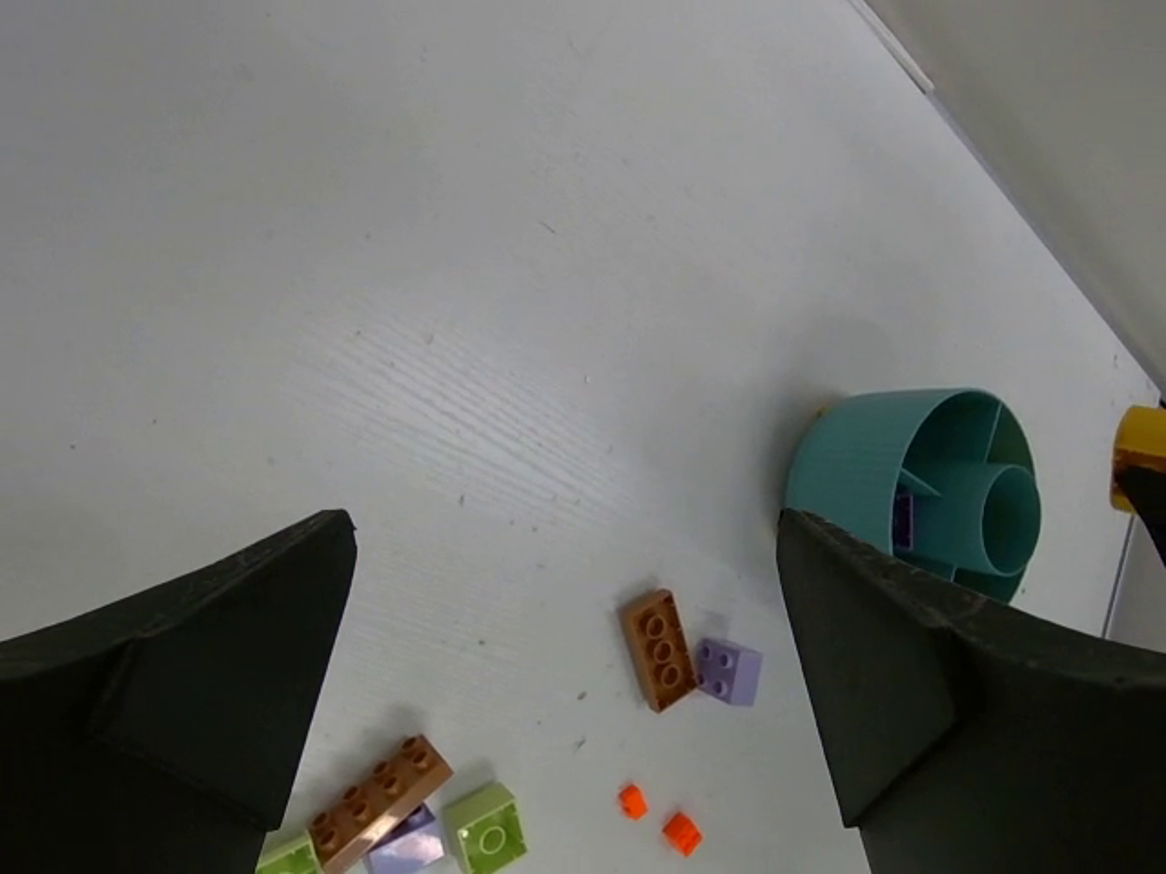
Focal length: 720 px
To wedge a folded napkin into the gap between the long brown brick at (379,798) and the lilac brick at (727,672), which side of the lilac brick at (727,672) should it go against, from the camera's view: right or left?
left

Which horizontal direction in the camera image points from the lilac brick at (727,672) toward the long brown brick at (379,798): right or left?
left

